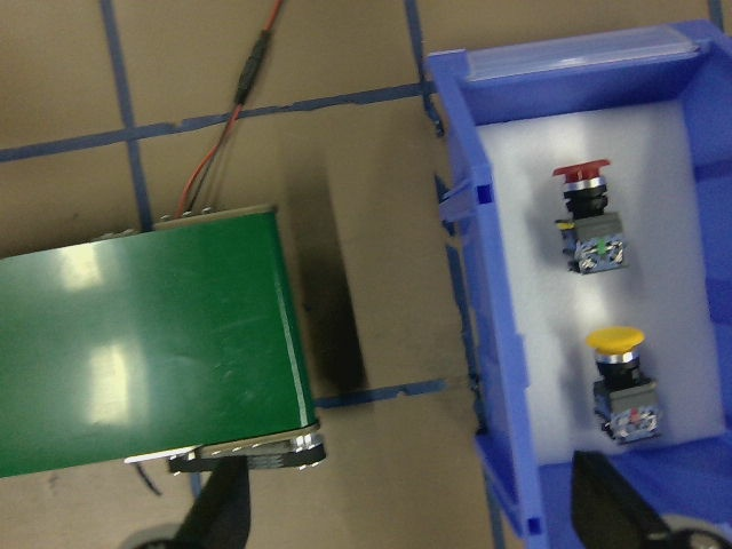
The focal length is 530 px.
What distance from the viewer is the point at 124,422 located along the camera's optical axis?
0.365m

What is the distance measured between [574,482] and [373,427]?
0.305 metres

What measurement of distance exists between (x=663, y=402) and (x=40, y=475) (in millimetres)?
505

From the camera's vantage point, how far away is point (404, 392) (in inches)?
17.14

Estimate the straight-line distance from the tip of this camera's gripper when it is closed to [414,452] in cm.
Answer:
29.3

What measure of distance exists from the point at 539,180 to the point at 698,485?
0.242m

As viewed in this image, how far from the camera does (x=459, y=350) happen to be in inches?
17.09

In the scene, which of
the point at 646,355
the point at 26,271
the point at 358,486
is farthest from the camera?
the point at 358,486

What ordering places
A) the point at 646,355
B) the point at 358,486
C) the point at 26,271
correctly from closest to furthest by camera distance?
the point at 26,271 < the point at 646,355 < the point at 358,486

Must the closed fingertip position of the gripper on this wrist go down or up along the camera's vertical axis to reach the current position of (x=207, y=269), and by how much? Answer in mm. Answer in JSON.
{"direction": "up", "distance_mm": 61}

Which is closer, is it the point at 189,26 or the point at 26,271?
the point at 26,271

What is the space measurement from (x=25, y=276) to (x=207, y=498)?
12.23 inches

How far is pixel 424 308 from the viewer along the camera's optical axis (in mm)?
432

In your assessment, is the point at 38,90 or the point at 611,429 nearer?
the point at 611,429

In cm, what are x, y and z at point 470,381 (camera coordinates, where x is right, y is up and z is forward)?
(8.4, -8.8, 43.5)

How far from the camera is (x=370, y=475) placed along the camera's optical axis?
0.439 meters

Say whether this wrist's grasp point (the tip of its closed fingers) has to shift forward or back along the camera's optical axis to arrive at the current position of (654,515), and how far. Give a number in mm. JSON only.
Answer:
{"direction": "back", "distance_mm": 48}

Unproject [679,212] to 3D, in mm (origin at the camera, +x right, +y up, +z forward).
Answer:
(234, 47, 399)

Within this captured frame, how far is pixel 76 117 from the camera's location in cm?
42.2

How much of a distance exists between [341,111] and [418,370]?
0.712ft

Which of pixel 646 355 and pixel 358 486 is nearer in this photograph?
pixel 646 355

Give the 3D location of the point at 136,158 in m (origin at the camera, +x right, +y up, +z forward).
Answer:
(-0.185, 0.093, 0.424)

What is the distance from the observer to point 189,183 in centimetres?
42.4

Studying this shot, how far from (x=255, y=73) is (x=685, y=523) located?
435 mm

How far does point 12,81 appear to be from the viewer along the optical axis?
42.0cm

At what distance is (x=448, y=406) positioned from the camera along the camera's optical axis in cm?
43.6

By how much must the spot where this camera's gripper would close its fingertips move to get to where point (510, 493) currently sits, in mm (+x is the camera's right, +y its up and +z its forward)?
(77, -79, 172)
